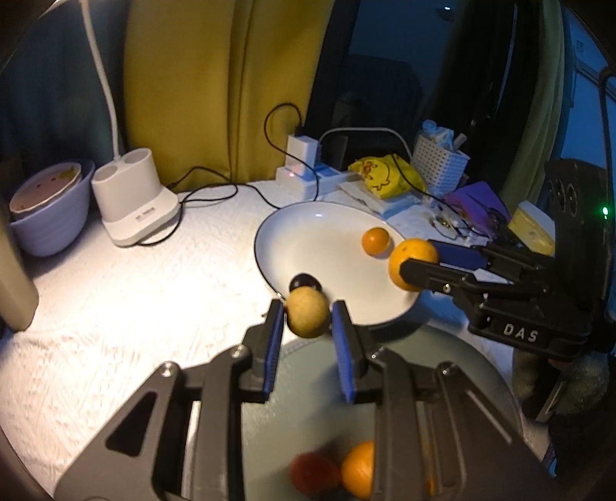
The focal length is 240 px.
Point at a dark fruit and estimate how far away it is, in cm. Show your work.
Location: (300, 280)
Edge pixels: (290, 282), (319, 282)
Span in the image = 319 - 290 = 29 px
Actual span ≈ 2.4 cm
Distance from the camera = focal length · actual span / span in the image = 240 · 2.4 / 29 = 19.9 cm
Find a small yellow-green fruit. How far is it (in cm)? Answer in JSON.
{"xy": [307, 305], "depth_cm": 11.4}
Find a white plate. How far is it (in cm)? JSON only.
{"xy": [315, 239], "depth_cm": 27.4}
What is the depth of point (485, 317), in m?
0.090
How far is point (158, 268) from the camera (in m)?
0.206
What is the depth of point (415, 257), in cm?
16.1
